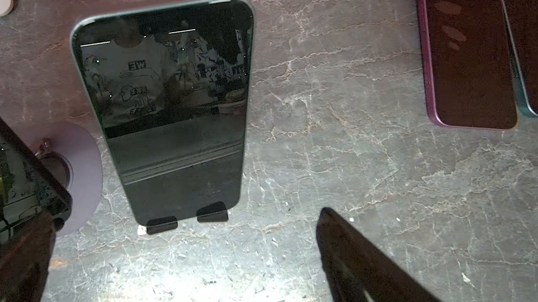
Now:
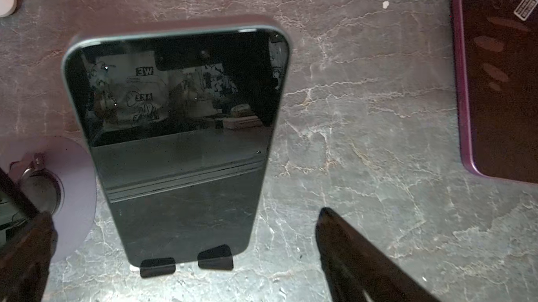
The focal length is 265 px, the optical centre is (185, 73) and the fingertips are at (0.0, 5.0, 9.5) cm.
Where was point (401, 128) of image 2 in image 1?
[373, 90]
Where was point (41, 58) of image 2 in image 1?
[40, 52]
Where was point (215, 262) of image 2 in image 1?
[212, 215]
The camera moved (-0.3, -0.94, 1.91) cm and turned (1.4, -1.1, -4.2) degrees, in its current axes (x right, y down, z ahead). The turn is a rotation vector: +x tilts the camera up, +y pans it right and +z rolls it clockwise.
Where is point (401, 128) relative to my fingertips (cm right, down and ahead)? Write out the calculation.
In image 1: (373, 90)
Lens distortion: small
Corrected for the turn = (373, 90) rotated by (-1.4, 1.1, 4.2) degrees = (379, 111)
Shift in x = 379 - 401 = -22 px
Pixels from centre = 379 - 185 = 194 px
Depth = (focal length * move right - pixels from centre * move ahead) / shift = (265 * (-0.3) - 194 * 1.91) / (-22) = (-79.5 - 370.54) / (-22) = -450.04 / (-22) = 20.5 cm
Right of the camera ≈ 16.8 cm
Down from the camera ≈ 4.0 cm
Offset = (right, down, depth) - fingertips = (16.8, 4.0, 20.5) - (0.0, 5.0, 9.5) = (16.8, -1.0, 11.0) cm
Would the fingertips close on that exact spot? no
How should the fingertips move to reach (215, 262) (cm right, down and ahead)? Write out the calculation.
In image 1: (212, 215)
Lens distortion: small
Corrected for the turn = (212, 215) rotated by (-1.4, 1.1, 4.2) degrees = (207, 226)
Shift in y = 226 - 262 = -36 px
Pixels from centre = 226 - 73 = 153 px
Depth = (focal length * move down - pixels from centre * move ahead) / shift = (265 * (-0.94) - 153 * 1.91) / (-36) = (-249.1 - 292.23) / (-36) = -541.33 / (-36) = 15.0 cm
Right of the camera ≈ 1.7 cm
Down from the camera ≈ 10.1 cm
Offset = (right, down, depth) - fingertips = (1.7, 10.1, 15.0) - (0.0, 5.0, 9.5) = (1.7, 5.1, 5.5) cm
Would the fingertips close on that exact spot? no
